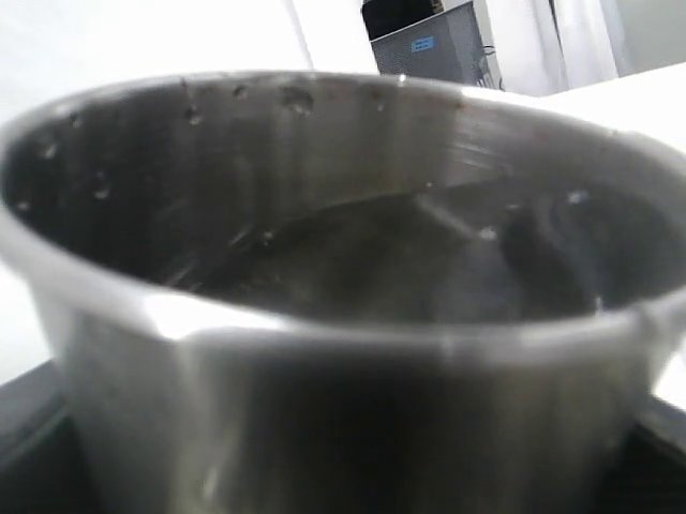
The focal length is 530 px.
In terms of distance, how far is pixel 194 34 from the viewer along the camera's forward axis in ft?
1.802

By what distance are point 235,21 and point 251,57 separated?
0.133 ft

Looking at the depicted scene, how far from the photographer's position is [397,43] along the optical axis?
1.736 meters

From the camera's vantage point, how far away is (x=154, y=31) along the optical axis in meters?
0.510

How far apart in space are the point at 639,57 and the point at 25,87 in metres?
0.926

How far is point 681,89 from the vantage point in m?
0.658

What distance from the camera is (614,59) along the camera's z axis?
84.7 centimetres

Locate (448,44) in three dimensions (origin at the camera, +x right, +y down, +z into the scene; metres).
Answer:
(0.361, -0.635, 1.786)

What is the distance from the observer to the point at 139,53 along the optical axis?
49.4 cm

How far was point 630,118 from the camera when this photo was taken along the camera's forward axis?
0.643 metres

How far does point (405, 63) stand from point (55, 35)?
4.821 ft

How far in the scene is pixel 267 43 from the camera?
63.7 centimetres

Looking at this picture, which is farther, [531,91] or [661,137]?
[531,91]

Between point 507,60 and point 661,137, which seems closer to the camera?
point 661,137

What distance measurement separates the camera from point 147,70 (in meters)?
0.498

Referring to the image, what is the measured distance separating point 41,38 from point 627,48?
87.5cm

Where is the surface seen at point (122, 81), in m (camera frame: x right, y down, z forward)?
(-0.200, -0.138, 0.487)

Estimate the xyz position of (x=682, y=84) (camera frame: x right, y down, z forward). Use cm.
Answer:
(43.1, -18.9, 67.4)

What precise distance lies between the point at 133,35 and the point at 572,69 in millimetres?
698

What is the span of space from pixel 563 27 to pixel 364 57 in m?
0.326
